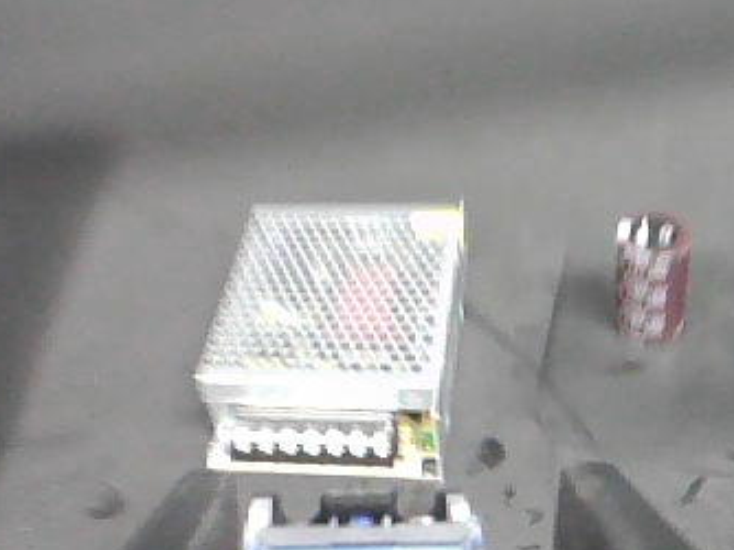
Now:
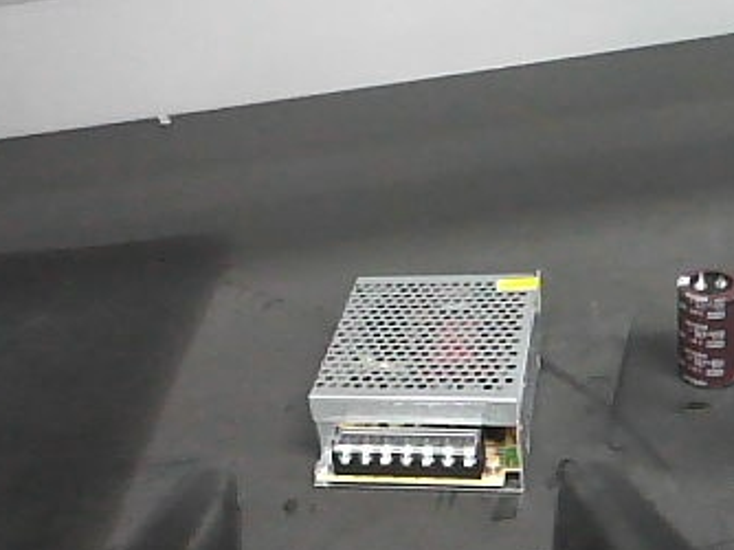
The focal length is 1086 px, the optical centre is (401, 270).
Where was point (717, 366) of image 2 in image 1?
[657, 322]
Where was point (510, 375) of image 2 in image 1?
[427, 349]
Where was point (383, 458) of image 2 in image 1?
[287, 447]
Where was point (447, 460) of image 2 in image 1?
[357, 451]
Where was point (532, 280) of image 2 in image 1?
[453, 217]
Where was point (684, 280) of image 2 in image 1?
[625, 229]
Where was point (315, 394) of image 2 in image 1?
[207, 375]
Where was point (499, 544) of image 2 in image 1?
hidden
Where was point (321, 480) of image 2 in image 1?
[216, 466]
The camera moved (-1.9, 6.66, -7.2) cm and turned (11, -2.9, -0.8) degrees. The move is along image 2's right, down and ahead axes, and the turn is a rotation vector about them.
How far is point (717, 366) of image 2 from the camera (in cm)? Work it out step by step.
In image 1: (657, 322)
Lens distortion: small
Corrected for the turn = (657, 322) rotated by (-11, 2.9, 0.8) degrees = (722, 542)
Shift in y = 542 - 366 = 176 px
Pixels from centre = 542 - 270 = 272 px
Depth = (focal length · move down - pixels from centre · move ahead) / shift = (1086 · 6.66 - 272 · (-7.2)) / 176 = (7232.76 - (-1958.4)) / 176 = 9191.16 / 176 = 52.2 cm
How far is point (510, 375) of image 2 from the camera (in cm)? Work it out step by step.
In image 1: (427, 349)
Lens distortion: small
Corrected for the turn = (427, 349) rotated by (-11, 2.9, 0.8) degrees = (481, 566)
Shift in y = 566 - 375 = 191 px
Pixels from centre = 566 - 270 = 296 px
Depth = (focal length · move down - pixels from centre · move ahead) / shift = (1086 · 6.66 - 296 · (-7.2)) / 191 = (7232.76 - (-2131.2)) / 191 = 9363.96 / 191 = 49.0 cm
